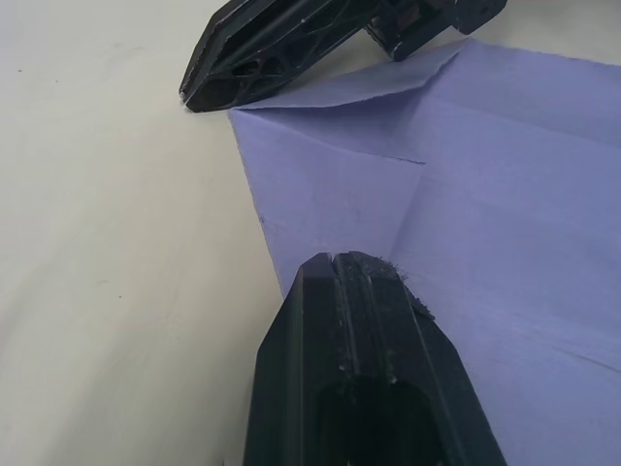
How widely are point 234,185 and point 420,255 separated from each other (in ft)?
0.185

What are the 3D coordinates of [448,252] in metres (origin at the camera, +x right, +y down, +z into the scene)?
(0.037, 0.006, 0.101)

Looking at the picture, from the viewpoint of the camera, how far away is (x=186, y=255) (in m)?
0.101

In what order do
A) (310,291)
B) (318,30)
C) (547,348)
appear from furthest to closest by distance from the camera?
(318,30) → (547,348) → (310,291)

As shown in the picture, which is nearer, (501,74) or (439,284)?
(439,284)

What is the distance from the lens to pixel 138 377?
8.1cm

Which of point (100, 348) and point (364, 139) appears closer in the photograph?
point (100, 348)

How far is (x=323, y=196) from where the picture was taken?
0.107 m

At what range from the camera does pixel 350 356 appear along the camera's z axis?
5.8cm

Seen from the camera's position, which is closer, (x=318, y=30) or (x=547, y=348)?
(x=547, y=348)

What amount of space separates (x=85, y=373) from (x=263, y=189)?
62 mm

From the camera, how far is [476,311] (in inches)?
3.63

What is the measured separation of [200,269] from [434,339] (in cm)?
6.2

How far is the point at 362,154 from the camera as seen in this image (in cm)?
11.2

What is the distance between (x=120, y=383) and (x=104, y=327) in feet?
0.057

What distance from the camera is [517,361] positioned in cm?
8.5

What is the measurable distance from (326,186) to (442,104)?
0.170 ft

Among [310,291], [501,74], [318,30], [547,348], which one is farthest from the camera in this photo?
[501,74]

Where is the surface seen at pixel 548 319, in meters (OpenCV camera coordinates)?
(0.058, 0.021, 0.091)

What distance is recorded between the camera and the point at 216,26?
0.110m

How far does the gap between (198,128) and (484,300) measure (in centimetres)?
9.9

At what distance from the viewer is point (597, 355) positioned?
0.086 m

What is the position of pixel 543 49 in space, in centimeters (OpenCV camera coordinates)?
(9.0, -7.1, 14.5)
